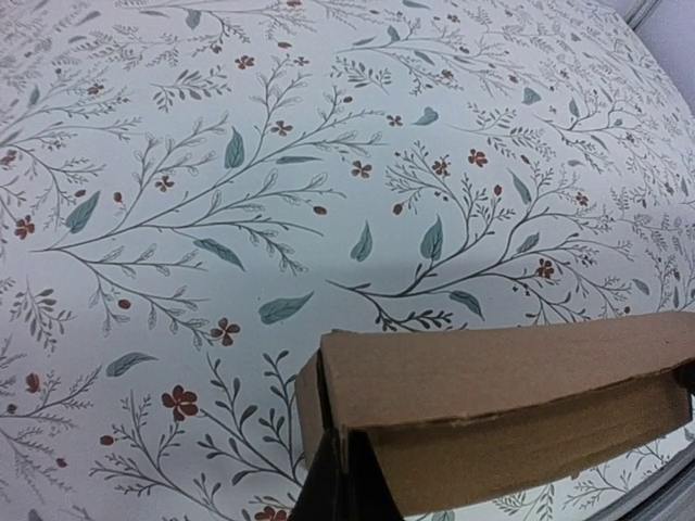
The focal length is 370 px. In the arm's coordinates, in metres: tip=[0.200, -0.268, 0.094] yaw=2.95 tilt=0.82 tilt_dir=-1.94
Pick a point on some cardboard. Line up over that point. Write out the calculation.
Cardboard: at (454, 418)
Where the gripper would land: (345, 446)
Offset right in the image ≈ 0.018 m
Offset up in the image ≈ 0.009 m
Image right, in the arm's axes = (cos(yaw), sin(yaw)) = (cos(2.95), sin(2.95)) = (-0.982, 0.190)
Image up, in the arm's axes = (-sin(yaw), cos(yaw)) = (-0.190, -0.982)
Move = offset right · image right + offset up · image up = 0.018 · (-0.982, 0.190) + 0.009 · (-0.190, -0.982) = (-0.019, -0.005) m
New position = tip + move = (0.200, -0.268) + (-0.019, -0.005) = (0.181, -0.273) m
Distance to move = √((-0.019)² + (-0.005)²) = 0.01965 m
Lined up before moving (within 0.02 m)? 0.01965 < 0.02, so yes
